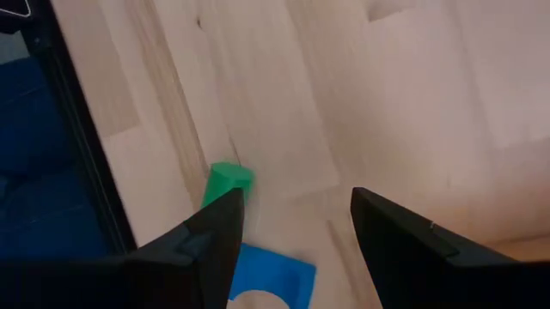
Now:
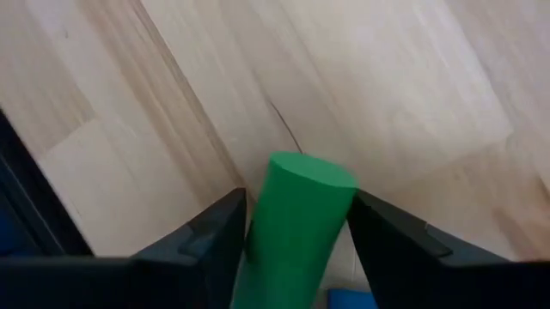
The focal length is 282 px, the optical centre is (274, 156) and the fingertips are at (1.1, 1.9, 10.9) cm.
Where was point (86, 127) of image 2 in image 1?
[134, 129]
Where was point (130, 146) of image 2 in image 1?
[157, 149]
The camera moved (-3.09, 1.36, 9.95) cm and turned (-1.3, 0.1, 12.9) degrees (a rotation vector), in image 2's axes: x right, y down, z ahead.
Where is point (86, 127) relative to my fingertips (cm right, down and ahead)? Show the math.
Match in image 1: (134, 129)
Lens distortion: small
Corrected for the turn = (134, 129) rotated by (1.3, -0.1, -12.9) degrees = (130, 155)
Disparity in x = 130 - 86 = 44 px
Pixels from centre = 130 - 274 = -144 px
Depth = (focal length * move right - pixels from centre * move ahead) / disparity = (282 * (-3.09) - (-144) * 9.95) / 44 = (-871.38 - (-1432.8)) / 44 = 561.42 / 44 = 12.8 cm
Right of the camera = (x - centre x) * depth / focal length = (86 - 274) * 12.8 / 282 = -8.5 cm
Down from the camera = (y - centre y) * depth / focal length = (127 - 156) * 12.8 / 282 = -1.3 cm
Offset = (right, down, depth) - fingertips = (-8.5, -1.3, 12.8) - (1.1, 1.9, 10.9) = (-9.6, -3.2, 1.9) cm
Between the fingers? no
